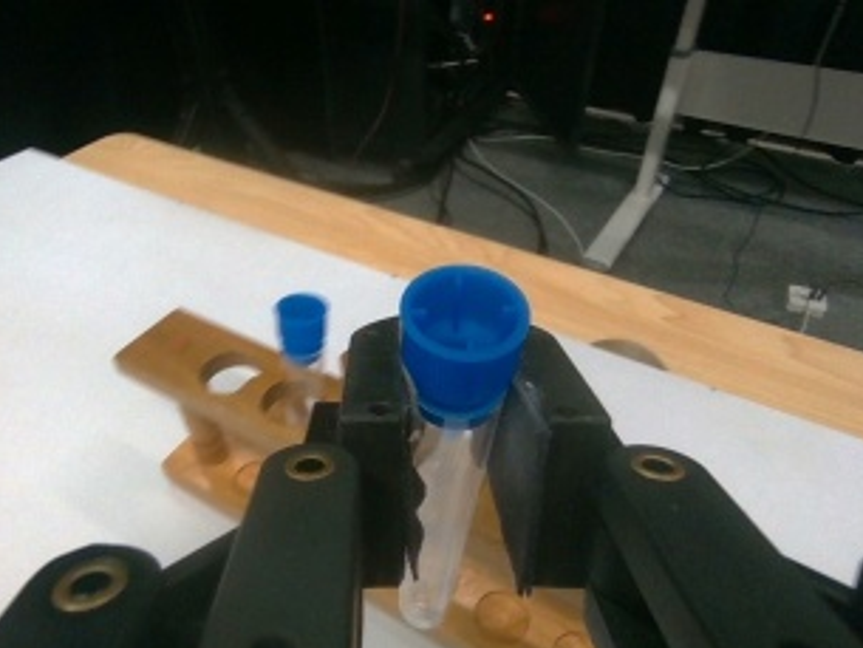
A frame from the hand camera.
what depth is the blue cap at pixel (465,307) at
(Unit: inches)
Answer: 2.8 inches
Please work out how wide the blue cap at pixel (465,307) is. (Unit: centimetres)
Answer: 1.3 centimetres
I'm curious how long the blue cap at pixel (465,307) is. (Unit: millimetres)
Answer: 18 millimetres
